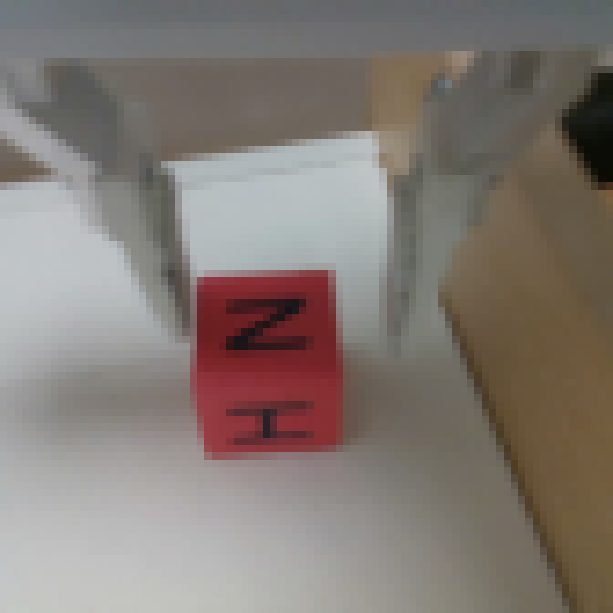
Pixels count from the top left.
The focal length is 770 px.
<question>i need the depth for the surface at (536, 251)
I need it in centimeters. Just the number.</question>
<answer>15.7</answer>
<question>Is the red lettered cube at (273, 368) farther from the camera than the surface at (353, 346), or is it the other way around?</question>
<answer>surface at (353, 346)</answer>
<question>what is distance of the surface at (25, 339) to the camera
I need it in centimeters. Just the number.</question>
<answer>22.8</answer>
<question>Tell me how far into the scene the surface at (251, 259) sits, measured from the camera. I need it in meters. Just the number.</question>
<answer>0.247</answer>
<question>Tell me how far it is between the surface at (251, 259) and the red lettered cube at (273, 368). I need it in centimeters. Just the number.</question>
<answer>7.5</answer>
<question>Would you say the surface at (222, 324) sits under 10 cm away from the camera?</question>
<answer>no</answer>
